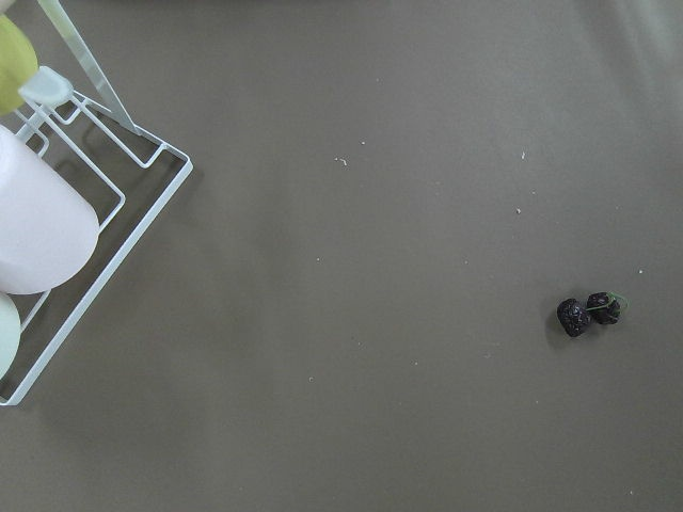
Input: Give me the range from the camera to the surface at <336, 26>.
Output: Close to 475 millimeters.
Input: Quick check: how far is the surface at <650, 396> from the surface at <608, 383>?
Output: Straight line: 36 millimeters.
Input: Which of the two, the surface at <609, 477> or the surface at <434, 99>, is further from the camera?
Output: It would be the surface at <434, 99>.
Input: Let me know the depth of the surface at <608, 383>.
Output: 404 millimeters.
